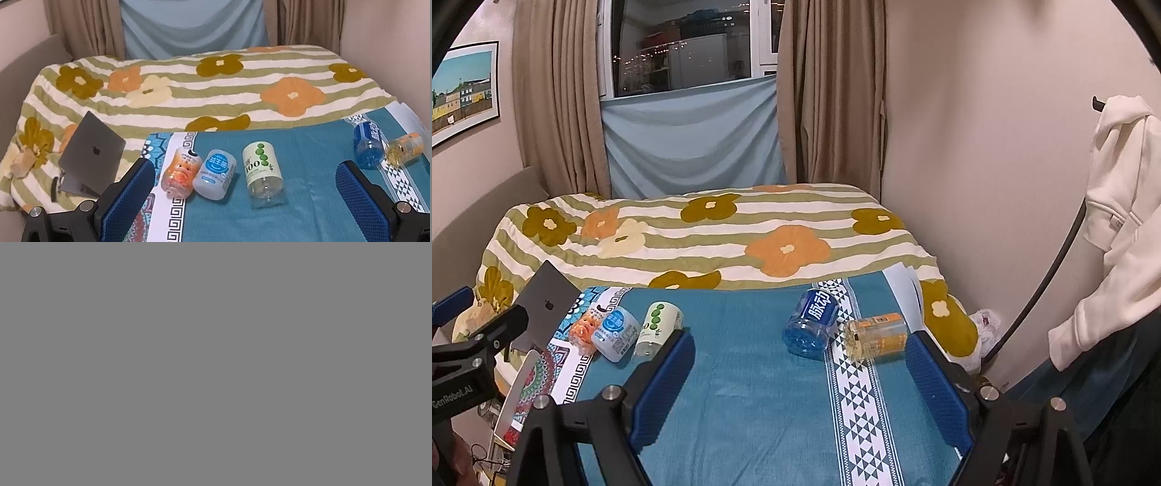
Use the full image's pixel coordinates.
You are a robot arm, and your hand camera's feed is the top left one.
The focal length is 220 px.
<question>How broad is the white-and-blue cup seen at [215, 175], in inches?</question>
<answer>2.3 inches</answer>
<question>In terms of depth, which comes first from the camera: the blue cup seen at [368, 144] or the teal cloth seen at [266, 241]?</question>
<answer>the teal cloth</answer>
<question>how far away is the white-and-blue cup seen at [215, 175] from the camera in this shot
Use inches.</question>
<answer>13.2 inches</answer>
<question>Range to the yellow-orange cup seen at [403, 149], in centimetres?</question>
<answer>34.3 centimetres</answer>
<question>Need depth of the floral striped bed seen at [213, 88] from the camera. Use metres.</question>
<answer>1.017 metres</answer>
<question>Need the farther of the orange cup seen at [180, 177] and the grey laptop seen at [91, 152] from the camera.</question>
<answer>the grey laptop</answer>
